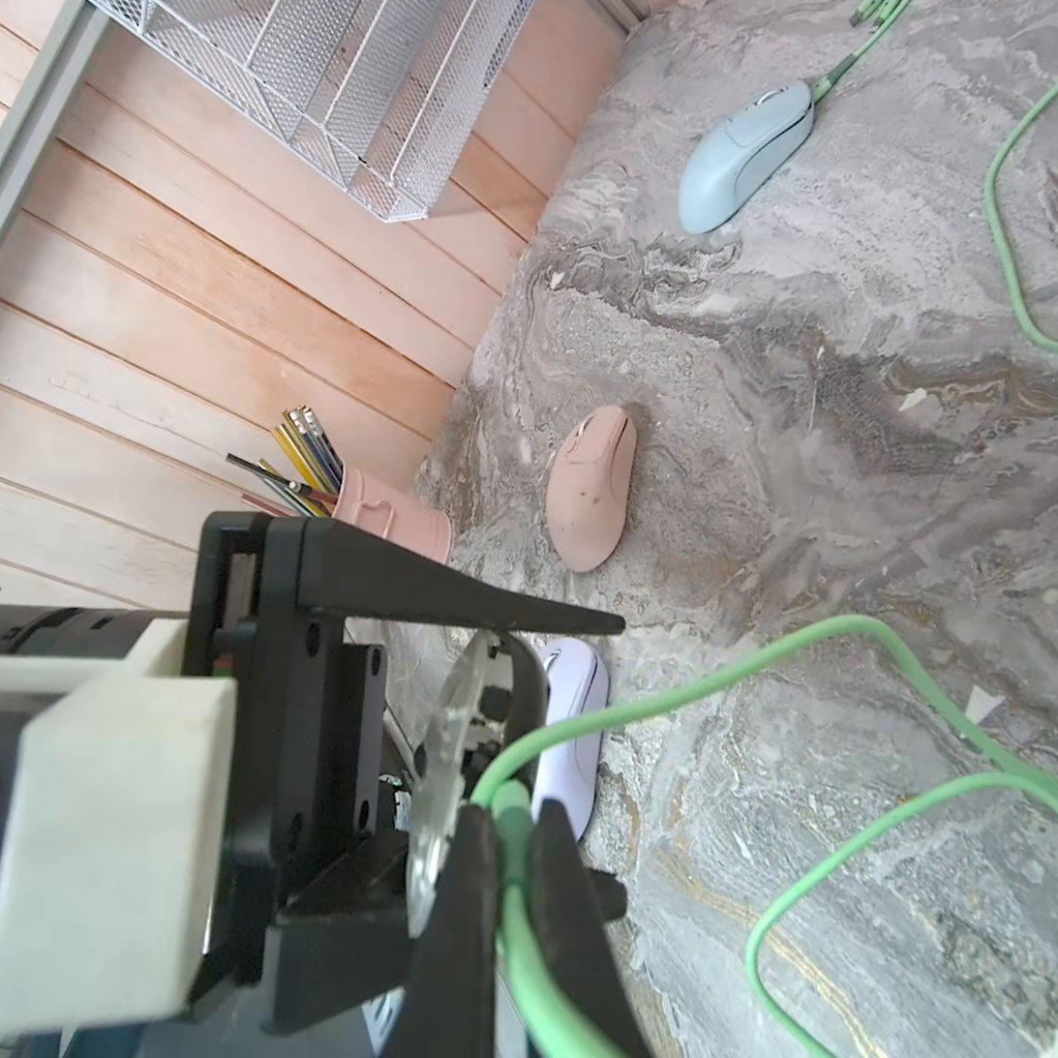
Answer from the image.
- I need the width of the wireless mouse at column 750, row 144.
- 0.048 metres
